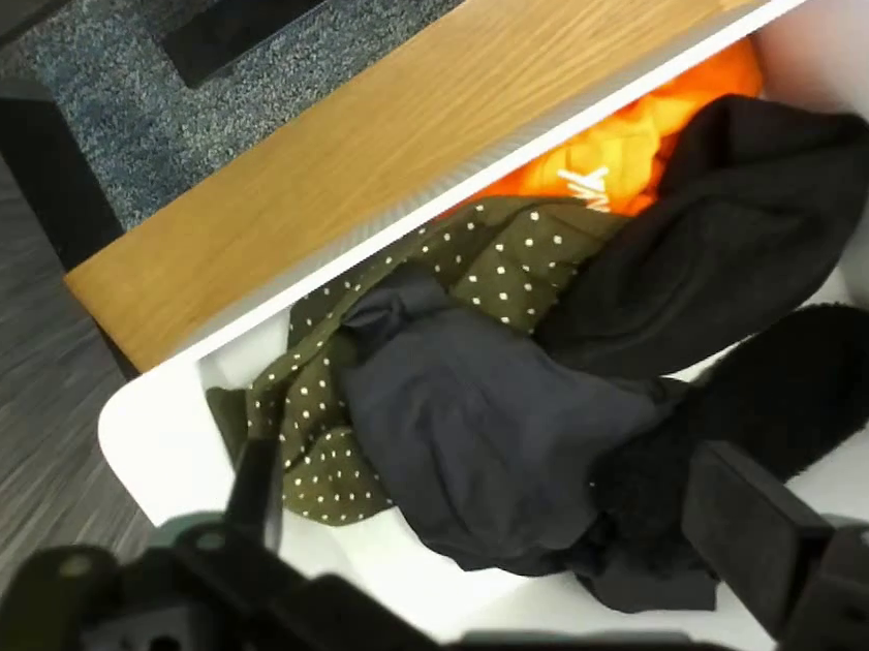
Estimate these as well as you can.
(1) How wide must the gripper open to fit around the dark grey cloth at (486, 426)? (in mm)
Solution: The true width of the dark grey cloth at (486, 426) is 158 millimeters.
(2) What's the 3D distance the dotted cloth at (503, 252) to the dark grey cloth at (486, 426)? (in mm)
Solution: Measured in 3D, the distance from the dotted cloth at (503, 252) to the dark grey cloth at (486, 426) is 98 millimeters.
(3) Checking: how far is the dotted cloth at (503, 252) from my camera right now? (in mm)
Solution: The range from the camera to the dotted cloth at (503, 252) is 390 millimeters.
